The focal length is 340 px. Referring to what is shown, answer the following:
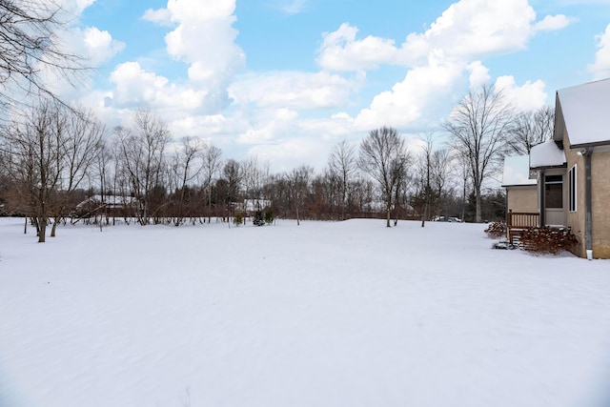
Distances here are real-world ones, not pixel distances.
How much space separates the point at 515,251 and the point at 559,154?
4.48 m

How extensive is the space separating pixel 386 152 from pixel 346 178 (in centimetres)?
1634

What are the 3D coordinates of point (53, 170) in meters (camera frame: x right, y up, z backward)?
(-16.34, 2.17, -22.20)

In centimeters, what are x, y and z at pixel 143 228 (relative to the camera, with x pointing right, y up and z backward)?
(-1569, -241, -3316)

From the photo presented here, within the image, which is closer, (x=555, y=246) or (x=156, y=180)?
(x=555, y=246)

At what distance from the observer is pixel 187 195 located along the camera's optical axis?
141ft

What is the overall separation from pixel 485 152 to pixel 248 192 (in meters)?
30.6

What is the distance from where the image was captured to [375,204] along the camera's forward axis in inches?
1987

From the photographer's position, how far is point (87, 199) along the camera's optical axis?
3872cm

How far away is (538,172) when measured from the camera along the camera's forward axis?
48.4 feet

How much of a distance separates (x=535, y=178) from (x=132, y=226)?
34608mm

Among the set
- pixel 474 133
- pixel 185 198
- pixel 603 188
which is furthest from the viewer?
pixel 185 198

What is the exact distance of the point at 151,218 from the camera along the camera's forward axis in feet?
127

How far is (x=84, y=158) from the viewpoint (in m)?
27.8

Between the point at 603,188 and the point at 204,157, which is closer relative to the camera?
the point at 603,188

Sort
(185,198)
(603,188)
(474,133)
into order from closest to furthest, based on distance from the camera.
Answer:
(603,188) < (474,133) < (185,198)

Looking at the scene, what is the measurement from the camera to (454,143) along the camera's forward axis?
123 feet

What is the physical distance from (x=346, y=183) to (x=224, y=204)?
17086 millimetres

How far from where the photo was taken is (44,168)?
21031 mm

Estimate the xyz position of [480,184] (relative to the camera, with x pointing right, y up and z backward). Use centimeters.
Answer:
(1892, 205, -3672)

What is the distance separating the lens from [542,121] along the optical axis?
3612cm

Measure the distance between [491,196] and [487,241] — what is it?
32248mm
